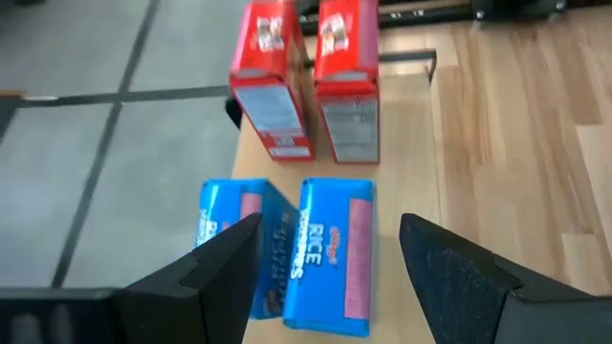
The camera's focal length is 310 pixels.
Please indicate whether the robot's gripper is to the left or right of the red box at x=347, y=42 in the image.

left

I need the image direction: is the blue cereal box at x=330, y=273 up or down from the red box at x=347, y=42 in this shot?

down

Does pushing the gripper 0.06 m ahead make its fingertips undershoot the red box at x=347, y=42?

yes

